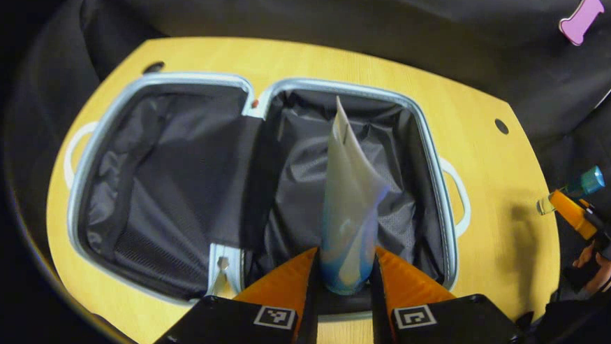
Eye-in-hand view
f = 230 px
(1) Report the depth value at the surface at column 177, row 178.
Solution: 8.5in
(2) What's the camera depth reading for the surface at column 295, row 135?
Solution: 11.9in
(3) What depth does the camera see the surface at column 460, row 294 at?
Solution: 8.8in
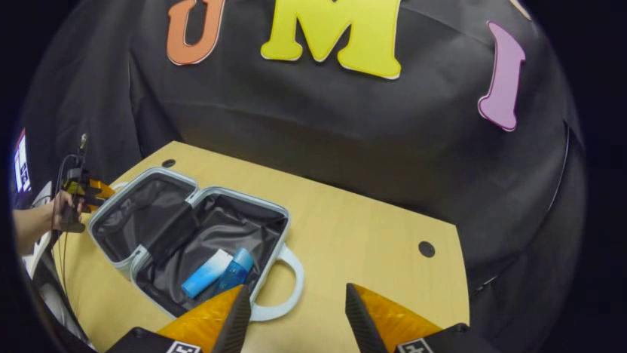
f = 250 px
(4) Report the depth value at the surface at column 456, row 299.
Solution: 17.4in
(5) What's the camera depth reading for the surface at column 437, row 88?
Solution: 22.0in
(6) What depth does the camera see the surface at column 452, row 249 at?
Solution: 23.6in
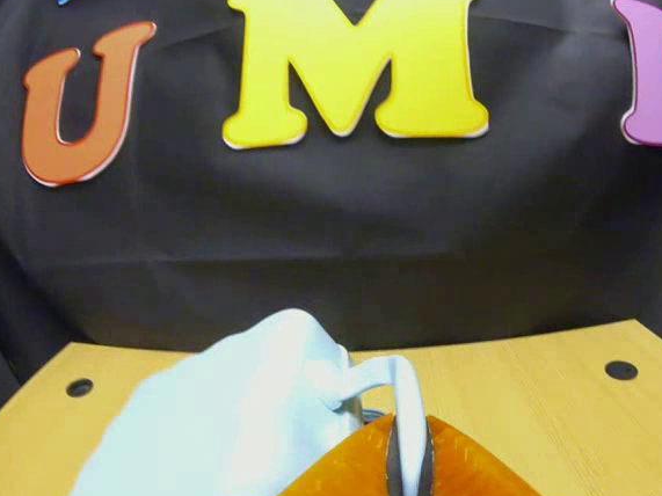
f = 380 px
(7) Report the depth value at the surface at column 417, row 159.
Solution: 17.5in
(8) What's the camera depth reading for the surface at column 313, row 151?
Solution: 17.6in
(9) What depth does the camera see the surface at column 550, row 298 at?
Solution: 19.2in
